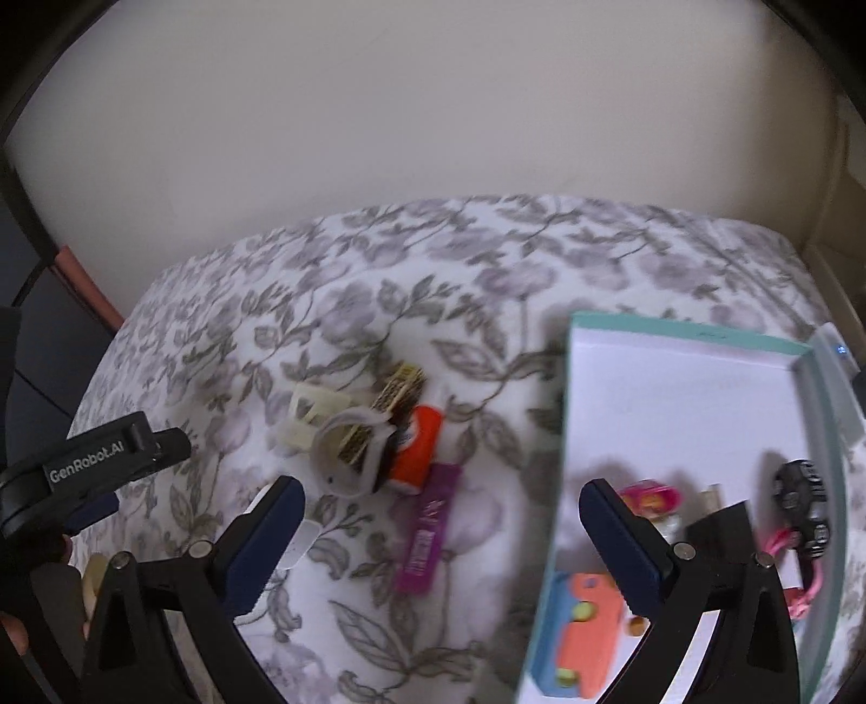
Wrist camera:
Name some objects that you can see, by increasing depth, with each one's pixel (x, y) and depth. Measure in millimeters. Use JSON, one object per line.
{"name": "pink wrapped candy", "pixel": [650, 499], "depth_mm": 128}
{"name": "purple packet", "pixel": [415, 575], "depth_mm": 157}
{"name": "orange cylindrical container", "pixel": [408, 473], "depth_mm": 179}

